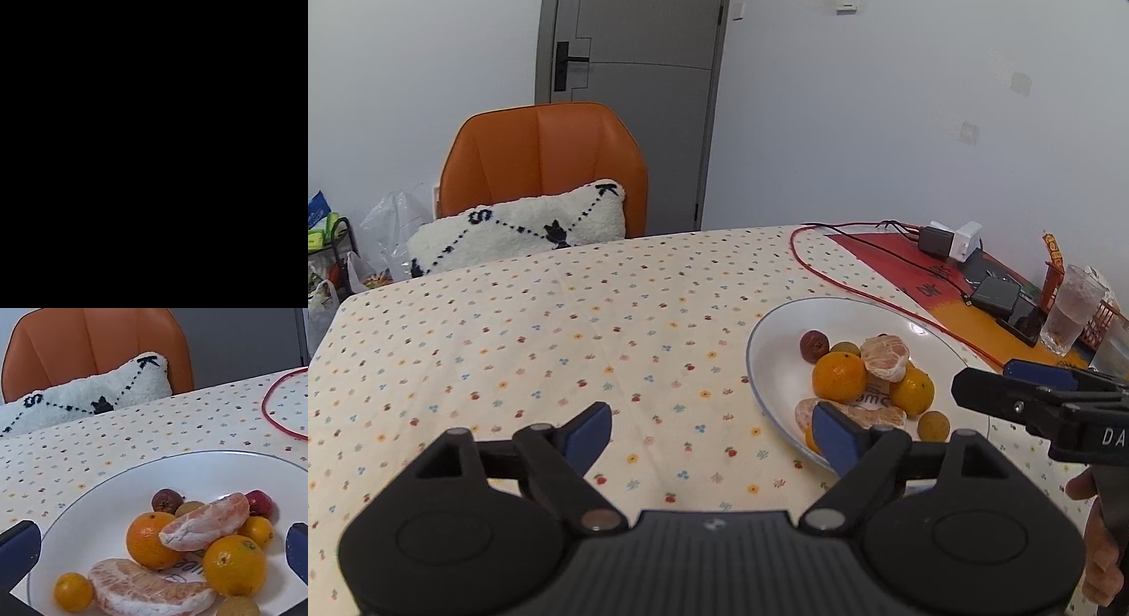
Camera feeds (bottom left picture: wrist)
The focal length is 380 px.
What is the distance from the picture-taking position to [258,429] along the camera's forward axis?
418mm

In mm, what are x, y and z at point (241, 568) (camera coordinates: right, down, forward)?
(50, 62, 211)

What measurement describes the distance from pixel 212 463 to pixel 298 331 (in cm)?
182.4

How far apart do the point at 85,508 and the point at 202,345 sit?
1.737 metres

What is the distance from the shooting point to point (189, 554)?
0.274 m

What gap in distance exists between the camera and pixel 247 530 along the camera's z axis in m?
0.246

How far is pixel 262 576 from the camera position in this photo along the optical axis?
0.702ft

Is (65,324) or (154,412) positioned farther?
(65,324)

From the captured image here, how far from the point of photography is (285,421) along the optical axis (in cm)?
41.7

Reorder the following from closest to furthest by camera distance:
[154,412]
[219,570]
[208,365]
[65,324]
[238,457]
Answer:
1. [219,570]
2. [238,457]
3. [154,412]
4. [65,324]
5. [208,365]

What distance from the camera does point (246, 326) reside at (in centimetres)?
184.4

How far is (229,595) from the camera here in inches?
8.45

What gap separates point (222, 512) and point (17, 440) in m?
0.436

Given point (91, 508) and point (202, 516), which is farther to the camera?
point (91, 508)

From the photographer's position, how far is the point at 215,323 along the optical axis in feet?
6.021

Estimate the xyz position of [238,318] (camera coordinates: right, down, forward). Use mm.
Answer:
(431, -725, 1821)

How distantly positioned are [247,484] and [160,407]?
27.0cm

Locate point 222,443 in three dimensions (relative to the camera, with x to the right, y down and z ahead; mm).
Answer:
(74, -20, 411)

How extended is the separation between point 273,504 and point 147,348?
29.07 inches

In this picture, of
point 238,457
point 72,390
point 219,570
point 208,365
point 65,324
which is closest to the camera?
point 219,570

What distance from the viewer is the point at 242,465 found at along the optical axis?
1.003ft

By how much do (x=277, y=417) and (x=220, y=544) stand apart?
251 millimetres

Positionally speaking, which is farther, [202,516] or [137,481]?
[137,481]
